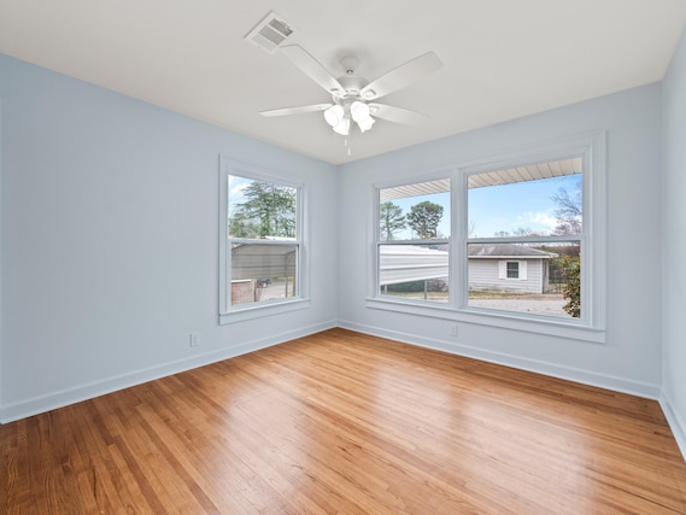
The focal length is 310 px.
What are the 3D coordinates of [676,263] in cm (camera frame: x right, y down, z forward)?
(219, 4, 210)

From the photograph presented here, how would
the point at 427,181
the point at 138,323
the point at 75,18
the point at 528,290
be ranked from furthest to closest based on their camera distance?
1. the point at 427,181
2. the point at 528,290
3. the point at 138,323
4. the point at 75,18

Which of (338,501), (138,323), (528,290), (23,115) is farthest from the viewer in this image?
(528,290)

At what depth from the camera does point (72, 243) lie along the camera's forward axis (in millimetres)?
2338

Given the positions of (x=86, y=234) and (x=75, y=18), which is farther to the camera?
(x=86, y=234)

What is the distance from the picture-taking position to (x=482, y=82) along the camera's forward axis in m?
2.48

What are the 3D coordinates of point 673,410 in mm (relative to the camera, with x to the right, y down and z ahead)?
(2224, 1032, 2153)

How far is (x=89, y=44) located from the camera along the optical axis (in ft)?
6.53

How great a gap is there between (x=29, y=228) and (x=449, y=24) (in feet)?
10.1

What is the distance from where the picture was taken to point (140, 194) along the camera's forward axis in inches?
106

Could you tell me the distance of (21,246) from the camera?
2.12 metres

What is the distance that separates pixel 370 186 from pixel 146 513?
3885 mm

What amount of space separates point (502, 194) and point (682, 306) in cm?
175

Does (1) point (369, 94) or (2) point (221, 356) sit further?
(2) point (221, 356)

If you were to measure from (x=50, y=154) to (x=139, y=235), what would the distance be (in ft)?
2.64

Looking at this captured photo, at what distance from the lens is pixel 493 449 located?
1.90 metres

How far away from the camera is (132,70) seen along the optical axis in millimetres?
2275

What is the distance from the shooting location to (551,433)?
6.76ft

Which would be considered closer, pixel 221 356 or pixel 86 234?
pixel 86 234

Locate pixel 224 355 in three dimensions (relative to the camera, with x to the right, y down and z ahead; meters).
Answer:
(-1.27, 1.05, 3.33)

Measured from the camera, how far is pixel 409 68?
1.74m

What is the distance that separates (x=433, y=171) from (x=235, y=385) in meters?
3.14

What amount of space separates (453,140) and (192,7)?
281 centimetres
